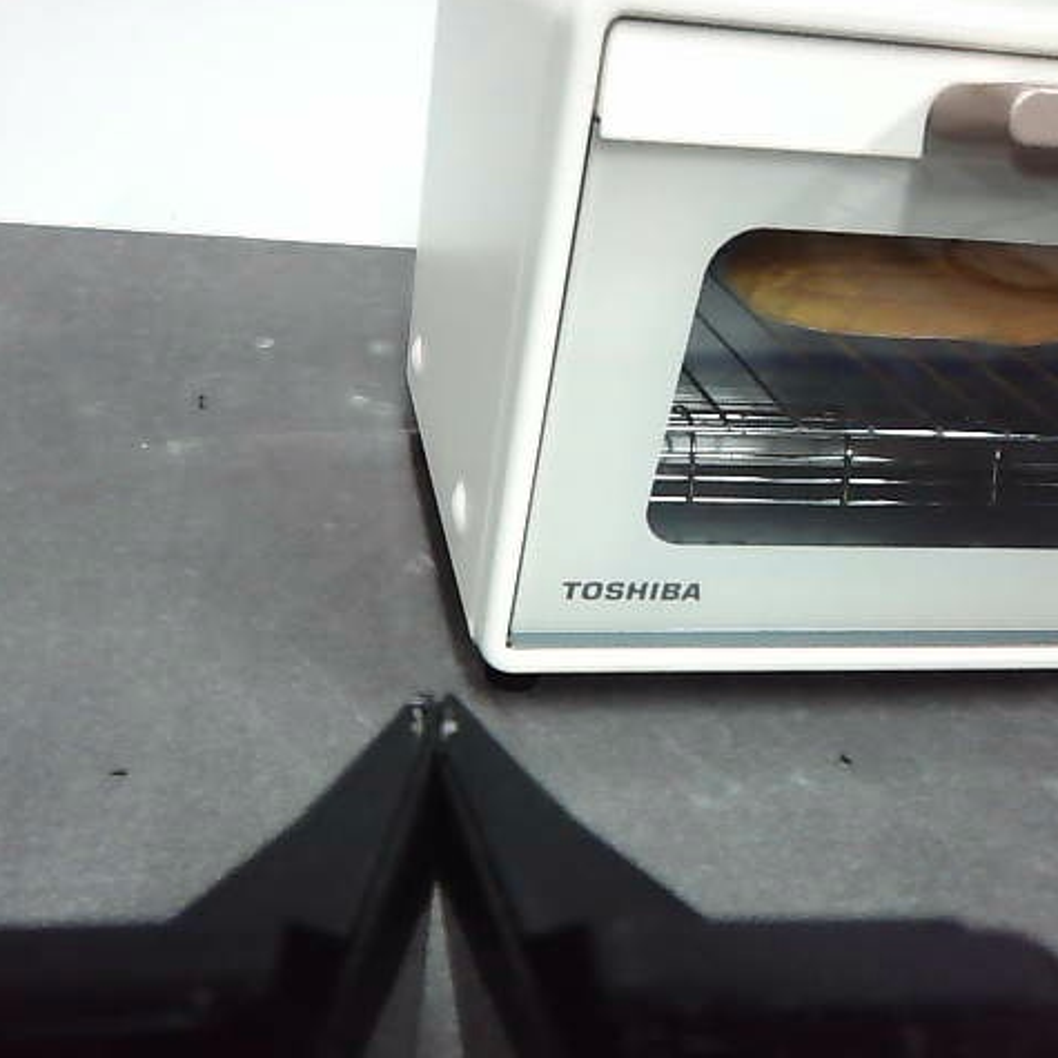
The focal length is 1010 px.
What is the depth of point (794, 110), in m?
0.22
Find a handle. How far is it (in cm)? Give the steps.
Pixel: (1056, 132)
Edge pixels: (1027, 167), (1031, 84)
Span in the image = √((1031 − 1027)² + (167 − 84)²) = 83 px
Physical span ≈ 1.7 cm
Depth = focal length × physical span ÷ span in the image = 1010 × 1.7 ÷ 83 = 20.7 cm
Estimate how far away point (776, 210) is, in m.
0.23
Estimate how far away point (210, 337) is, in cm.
56.0
